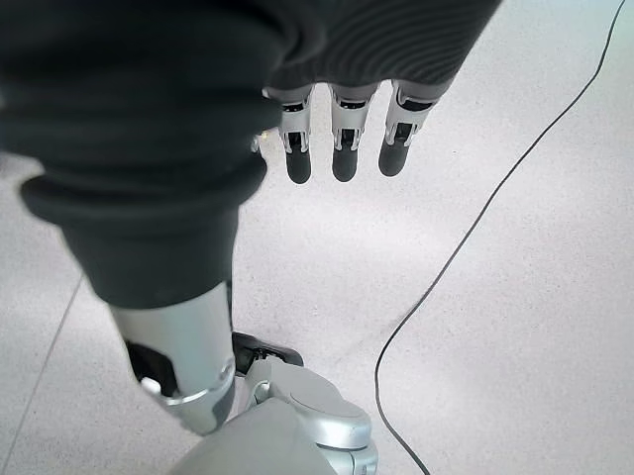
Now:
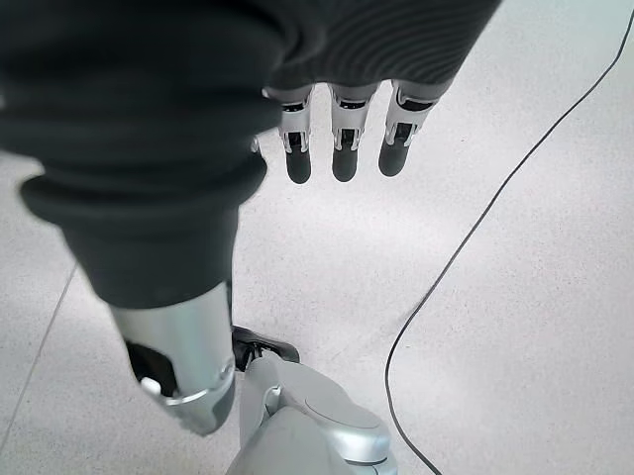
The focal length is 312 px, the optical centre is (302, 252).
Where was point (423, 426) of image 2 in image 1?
[424, 427]
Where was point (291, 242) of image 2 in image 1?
[293, 250]
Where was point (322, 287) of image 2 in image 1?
[324, 293]
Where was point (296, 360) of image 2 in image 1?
[299, 365]
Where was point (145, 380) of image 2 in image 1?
on the gripper
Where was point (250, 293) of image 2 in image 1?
[254, 300]
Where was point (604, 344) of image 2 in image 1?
[594, 344]
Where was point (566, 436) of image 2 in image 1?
[560, 434]
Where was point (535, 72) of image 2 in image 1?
[521, 87]
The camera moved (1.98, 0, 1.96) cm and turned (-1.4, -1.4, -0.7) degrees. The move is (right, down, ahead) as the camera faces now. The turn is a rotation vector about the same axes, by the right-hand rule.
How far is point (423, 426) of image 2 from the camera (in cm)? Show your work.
Same point in image 1: (424, 427)
Lens distortion: small
Without the rotation = (424, 427) rotated by (1.4, 1.4, 0.7) degrees = (429, 420)
Disparity in x = 429 − 423 = 6 px, too small to triangulate
Depth by eye ≈ 58.1 cm
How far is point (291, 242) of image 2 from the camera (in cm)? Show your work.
Same point in image 1: (293, 250)
Lens distortion: small
Without the rotation = (293, 250) rotated by (1.4, 1.4, 0.7) degrees = (301, 242)
Disparity in x = 301 − 291 = 10 px
Pixels from centre = 301 − 302 = -1 px
Depth = (focal length × move right − pixels from centre × move ahead) ÷ disparity = (312 × 1.98 − (-1) × 1.96) ÷ 10 = (617.76 − (-1.96)) ÷ 10 = 619.72 ÷ 10 = 62.0 cm
